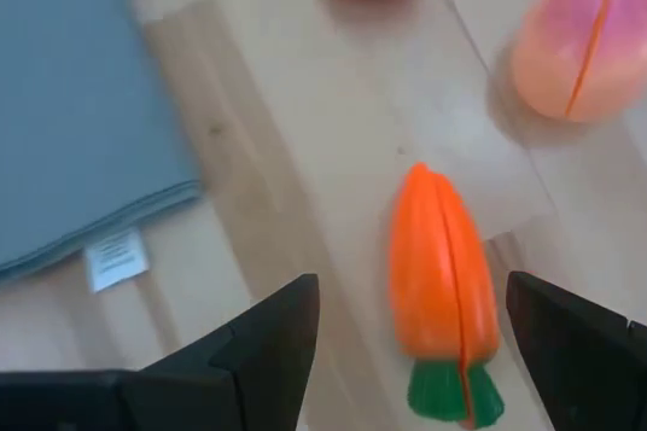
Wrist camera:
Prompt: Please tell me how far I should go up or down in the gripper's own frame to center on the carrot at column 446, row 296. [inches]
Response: Down: 0.5 inches

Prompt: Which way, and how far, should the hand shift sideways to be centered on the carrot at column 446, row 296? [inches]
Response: Right: 0.5 inches

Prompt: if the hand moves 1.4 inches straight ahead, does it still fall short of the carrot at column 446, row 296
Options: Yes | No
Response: No

